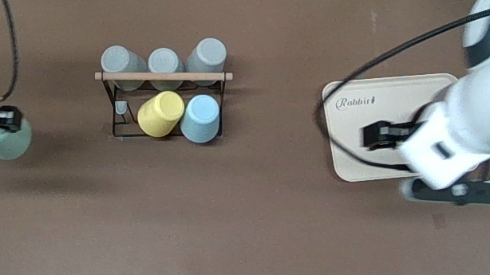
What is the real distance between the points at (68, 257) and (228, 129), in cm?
41.8
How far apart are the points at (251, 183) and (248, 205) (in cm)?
4.5
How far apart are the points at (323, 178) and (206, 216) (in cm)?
25.7
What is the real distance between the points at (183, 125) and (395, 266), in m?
0.50
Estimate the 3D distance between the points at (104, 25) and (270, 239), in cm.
59.9
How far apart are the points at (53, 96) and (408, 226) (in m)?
0.79
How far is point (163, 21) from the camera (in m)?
1.19
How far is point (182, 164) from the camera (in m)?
1.09
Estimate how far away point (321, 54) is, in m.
1.17
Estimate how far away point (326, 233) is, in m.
1.04
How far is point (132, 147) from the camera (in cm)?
110.0
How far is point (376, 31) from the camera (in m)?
1.18
